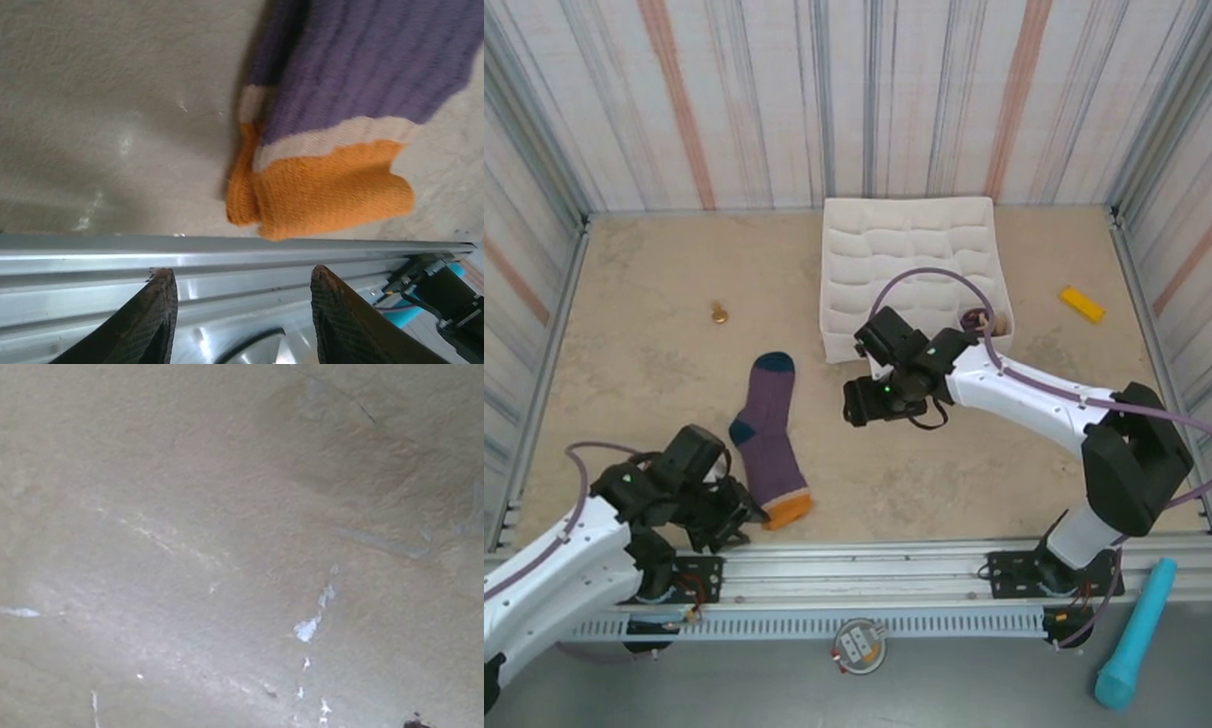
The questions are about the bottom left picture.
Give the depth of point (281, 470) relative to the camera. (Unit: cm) 17.4
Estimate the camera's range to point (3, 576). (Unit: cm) 20.1
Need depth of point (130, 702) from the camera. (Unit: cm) 19.8
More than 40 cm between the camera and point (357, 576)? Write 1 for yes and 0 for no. 0
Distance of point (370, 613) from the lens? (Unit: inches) 6.9
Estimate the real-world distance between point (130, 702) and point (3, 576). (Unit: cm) 6.2
